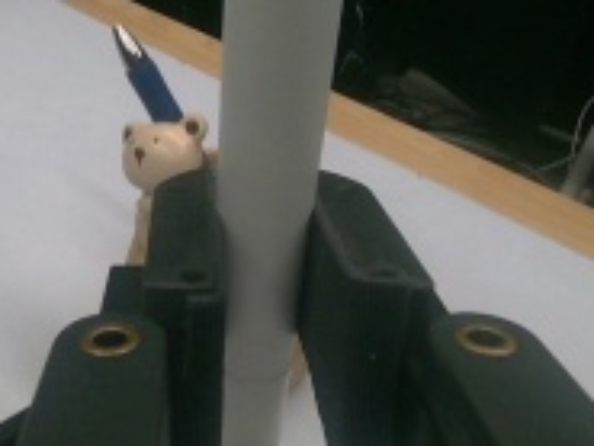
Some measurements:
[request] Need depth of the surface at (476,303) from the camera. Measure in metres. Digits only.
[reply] 0.361
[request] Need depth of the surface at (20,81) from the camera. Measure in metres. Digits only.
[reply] 0.447
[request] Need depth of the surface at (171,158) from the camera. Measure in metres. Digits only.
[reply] 0.225
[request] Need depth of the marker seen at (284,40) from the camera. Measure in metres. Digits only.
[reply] 0.064
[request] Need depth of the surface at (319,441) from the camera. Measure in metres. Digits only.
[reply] 0.271
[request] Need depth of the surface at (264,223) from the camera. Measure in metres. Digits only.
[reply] 0.079
